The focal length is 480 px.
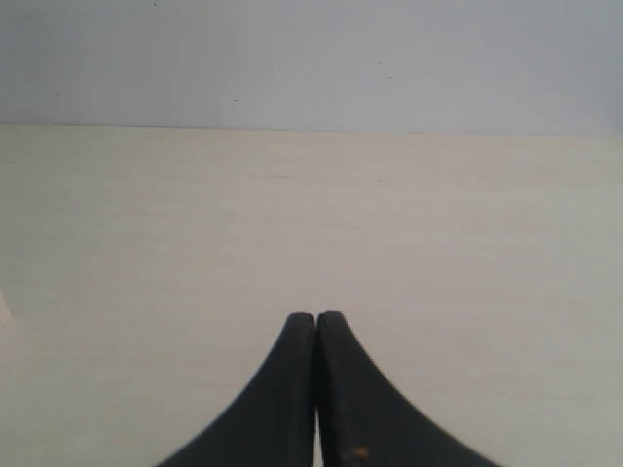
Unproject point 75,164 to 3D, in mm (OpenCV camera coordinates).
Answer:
(-290, -62, 598)

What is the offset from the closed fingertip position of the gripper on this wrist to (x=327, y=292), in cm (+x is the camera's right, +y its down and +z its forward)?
(1.3, 3.2, 28.4)

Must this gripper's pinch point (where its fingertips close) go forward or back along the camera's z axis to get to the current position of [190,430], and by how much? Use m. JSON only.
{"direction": "forward", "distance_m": 0.178}

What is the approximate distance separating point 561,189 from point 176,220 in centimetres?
43.5

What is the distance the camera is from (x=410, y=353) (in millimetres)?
351

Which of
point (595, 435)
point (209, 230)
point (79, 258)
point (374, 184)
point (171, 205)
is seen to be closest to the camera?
point (595, 435)

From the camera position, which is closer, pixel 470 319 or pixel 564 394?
pixel 564 394

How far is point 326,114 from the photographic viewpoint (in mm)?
676

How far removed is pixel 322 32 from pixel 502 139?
11.49 inches

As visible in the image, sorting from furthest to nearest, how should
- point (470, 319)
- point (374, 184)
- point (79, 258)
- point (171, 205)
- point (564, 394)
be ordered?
1. point (374, 184)
2. point (171, 205)
3. point (79, 258)
4. point (470, 319)
5. point (564, 394)

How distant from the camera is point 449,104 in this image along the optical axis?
0.662 metres

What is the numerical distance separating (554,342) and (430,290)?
98mm

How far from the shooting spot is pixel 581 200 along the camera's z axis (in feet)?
1.770

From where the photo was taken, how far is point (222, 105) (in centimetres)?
67.5

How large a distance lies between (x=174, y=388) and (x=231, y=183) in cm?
28.2

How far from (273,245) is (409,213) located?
6.05 inches

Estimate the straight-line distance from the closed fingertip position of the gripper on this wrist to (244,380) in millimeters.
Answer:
229

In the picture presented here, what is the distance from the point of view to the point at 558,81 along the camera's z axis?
63.8 centimetres

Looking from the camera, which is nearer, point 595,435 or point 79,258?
point 595,435

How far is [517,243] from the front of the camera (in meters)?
0.469

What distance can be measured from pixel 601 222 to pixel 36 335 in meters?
0.534

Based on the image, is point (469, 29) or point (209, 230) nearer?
point (209, 230)

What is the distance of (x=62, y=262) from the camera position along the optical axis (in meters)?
0.436

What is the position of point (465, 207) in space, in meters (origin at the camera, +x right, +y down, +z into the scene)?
(0.169, -0.008, 0.523)

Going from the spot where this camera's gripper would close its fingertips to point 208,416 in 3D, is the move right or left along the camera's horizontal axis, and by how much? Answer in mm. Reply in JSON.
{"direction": "left", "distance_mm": 66}

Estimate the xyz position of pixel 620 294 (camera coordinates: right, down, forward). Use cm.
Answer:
(26.3, 6.7, 41.1)

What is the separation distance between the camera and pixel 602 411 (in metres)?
0.315
